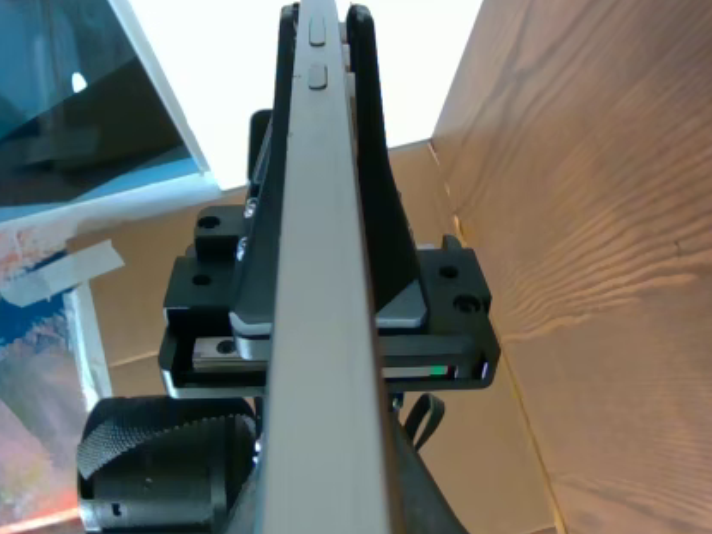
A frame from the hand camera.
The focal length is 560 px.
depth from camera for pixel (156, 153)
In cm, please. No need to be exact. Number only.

77

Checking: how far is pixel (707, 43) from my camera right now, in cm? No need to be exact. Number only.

33

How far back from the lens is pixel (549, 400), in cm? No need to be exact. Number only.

70

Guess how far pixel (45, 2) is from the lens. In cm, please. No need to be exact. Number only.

49

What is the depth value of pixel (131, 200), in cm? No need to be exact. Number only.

85

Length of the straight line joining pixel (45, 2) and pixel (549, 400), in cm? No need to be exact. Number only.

69

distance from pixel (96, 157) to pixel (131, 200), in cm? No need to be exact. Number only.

11

